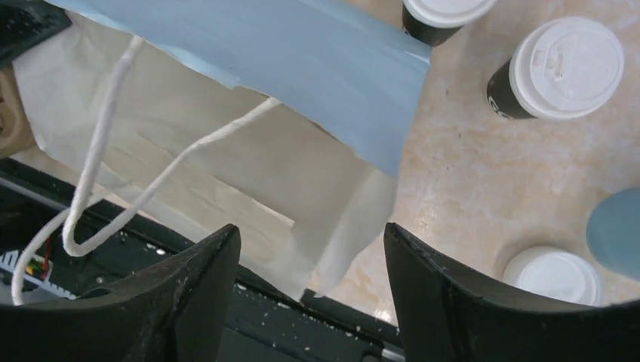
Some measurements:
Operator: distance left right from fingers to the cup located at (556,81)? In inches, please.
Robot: Right: 8.2in.
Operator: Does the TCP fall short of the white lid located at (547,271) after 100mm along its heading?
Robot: No.
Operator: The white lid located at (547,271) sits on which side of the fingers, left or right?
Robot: Right.
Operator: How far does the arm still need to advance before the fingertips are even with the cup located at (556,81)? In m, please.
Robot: Approx. 0.166m.
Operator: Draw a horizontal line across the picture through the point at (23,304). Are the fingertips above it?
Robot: Yes.
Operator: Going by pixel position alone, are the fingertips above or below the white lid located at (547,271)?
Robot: Above.
